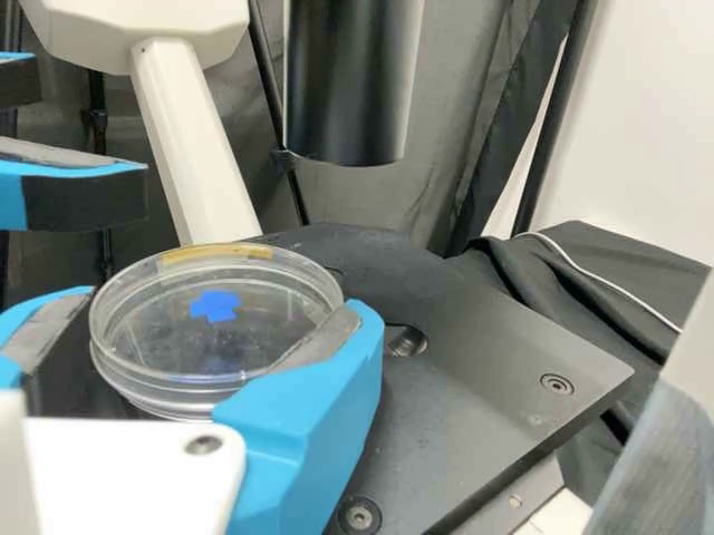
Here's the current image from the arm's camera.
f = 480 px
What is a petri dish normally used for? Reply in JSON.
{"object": "petri dish", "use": "growing and observing cell or microbe cultures"}
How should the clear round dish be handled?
Hold it gently by its sides and keep it level so it doesn't crack or come open.
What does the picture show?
Blue and black gripper fingers hold a clear round dish with a blue cross-shaped mark near a dark flat platform, with a black cylinder above and dark fabric behind.
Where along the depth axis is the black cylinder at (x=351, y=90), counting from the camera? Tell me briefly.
16.3 cm from the camera.
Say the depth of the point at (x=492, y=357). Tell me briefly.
Close to 21.5 cm.
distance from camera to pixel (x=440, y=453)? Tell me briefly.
17.2 cm, roughly.
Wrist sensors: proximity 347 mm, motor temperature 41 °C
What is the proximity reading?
347 mm
